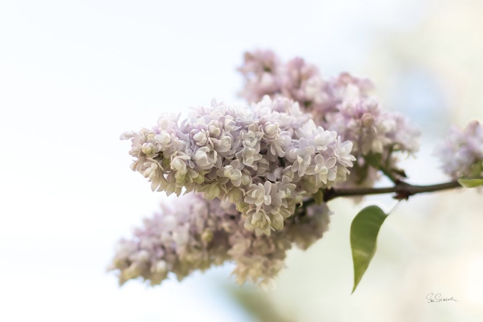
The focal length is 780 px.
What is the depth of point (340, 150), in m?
0.434
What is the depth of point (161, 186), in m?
0.409
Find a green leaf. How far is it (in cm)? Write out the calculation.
Location: (364, 239)
Endpoints: (353, 292), (372, 205)
Apparent size = √((372 − 353)² + (292 − 205)²) = 89 px
True size ≈ 5.4 cm
Depth = focal length × true size ÷ apparent size = 780 × 5.4 ÷ 89 = 47.3 cm
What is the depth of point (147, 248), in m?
0.535
